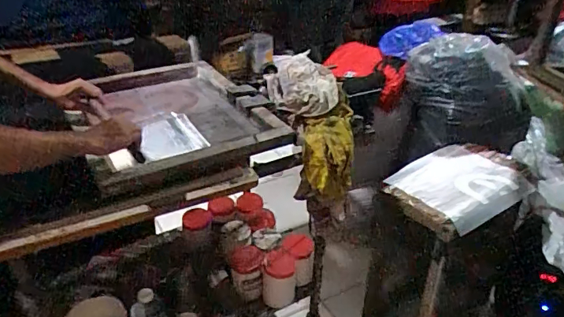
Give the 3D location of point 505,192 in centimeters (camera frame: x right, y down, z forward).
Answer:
(66.8, 10.0, 135.6)

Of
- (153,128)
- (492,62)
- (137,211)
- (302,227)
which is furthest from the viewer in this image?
(302,227)

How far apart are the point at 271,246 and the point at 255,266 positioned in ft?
0.390

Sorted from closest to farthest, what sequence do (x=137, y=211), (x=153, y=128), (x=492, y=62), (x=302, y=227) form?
(x=137, y=211)
(x=153, y=128)
(x=492, y=62)
(x=302, y=227)

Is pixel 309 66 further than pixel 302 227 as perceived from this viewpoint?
No

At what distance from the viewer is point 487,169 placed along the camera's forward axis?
1458 mm

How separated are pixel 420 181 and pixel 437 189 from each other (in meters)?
0.076

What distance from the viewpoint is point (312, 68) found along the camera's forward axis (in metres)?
1.435

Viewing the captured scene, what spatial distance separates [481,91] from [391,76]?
354 millimetres

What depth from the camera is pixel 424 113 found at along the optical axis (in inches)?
65.93

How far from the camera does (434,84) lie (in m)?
1.631

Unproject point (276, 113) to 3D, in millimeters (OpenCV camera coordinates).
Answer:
(-17, -127, 1285)

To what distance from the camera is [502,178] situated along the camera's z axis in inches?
55.70

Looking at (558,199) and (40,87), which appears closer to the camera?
(40,87)

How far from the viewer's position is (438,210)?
1.249m

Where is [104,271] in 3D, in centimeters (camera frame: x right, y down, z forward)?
(-62.4, 39.7, 157.4)

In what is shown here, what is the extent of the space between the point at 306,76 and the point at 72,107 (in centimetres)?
68.8

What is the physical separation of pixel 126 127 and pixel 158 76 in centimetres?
63.8

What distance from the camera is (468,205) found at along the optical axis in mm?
1294

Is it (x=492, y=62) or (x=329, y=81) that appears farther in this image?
(x=492, y=62)

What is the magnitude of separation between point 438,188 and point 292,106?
1.622 feet

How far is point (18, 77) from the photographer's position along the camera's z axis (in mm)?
1161

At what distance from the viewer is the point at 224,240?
1583 mm
